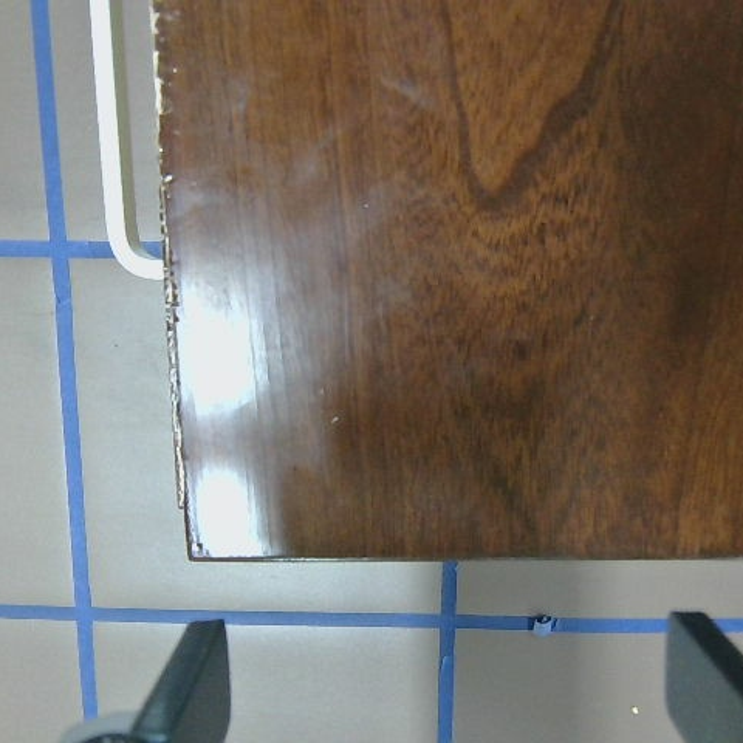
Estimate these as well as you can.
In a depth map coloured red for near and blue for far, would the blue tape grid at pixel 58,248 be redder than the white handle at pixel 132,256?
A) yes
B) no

B

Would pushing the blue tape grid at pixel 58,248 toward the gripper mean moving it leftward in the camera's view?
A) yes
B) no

B

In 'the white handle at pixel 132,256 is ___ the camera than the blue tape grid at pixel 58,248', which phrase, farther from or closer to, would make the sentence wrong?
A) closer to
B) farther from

B

